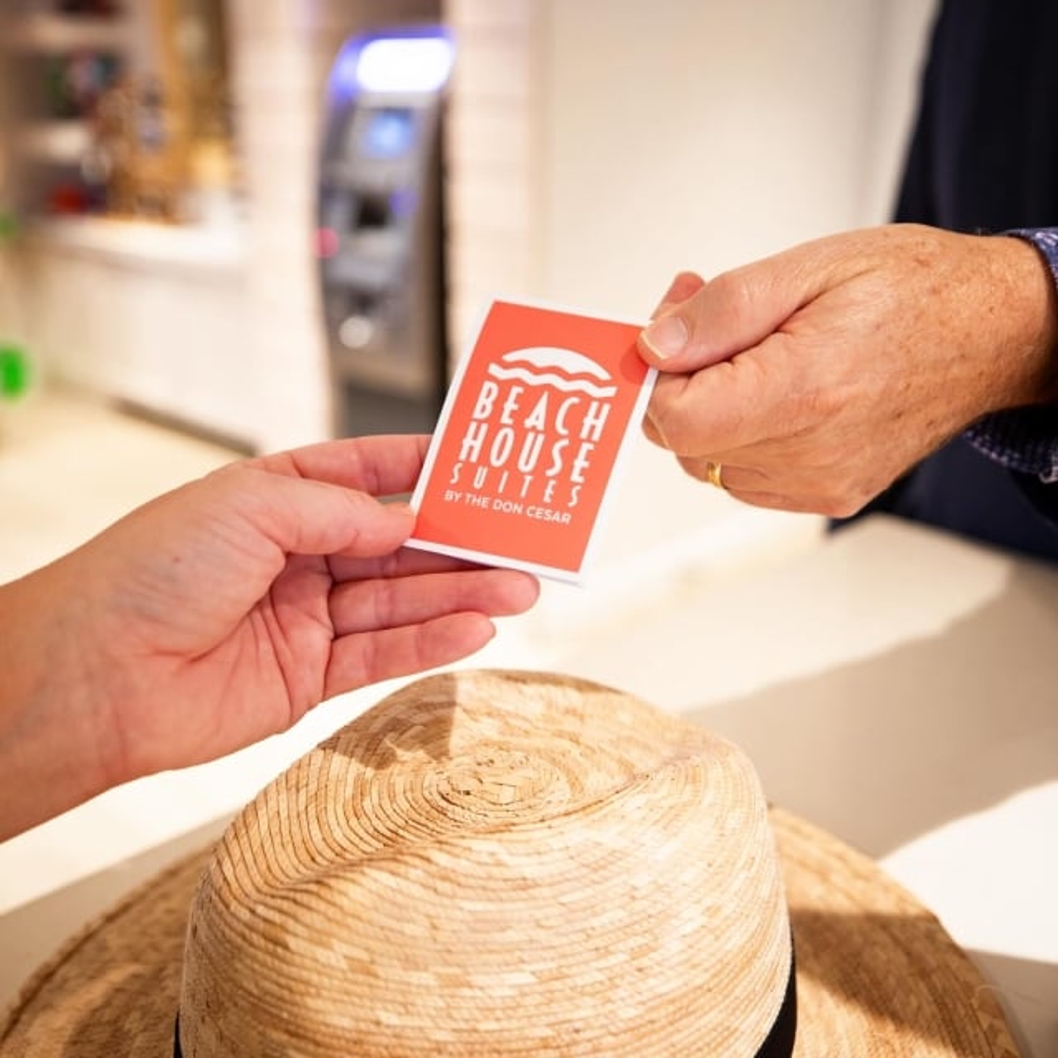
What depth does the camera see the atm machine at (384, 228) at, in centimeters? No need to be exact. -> About 497 centimeters.
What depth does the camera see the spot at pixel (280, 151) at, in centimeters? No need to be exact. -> About 527 centimeters.
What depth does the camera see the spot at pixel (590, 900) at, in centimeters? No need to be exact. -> About 222 centimeters.
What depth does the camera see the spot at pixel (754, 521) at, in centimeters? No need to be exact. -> About 534 centimeters.
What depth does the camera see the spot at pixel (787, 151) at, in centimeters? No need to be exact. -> About 490 centimeters.
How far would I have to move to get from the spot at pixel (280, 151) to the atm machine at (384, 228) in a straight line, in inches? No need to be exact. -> approx 22 inches
